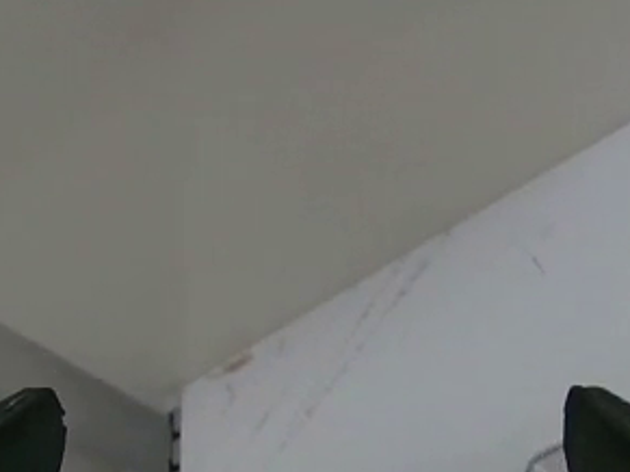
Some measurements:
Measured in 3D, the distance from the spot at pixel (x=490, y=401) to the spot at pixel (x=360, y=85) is 7.5 in.
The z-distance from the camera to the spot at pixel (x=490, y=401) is 18.2 in.
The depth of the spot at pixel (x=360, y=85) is 18.9 in.
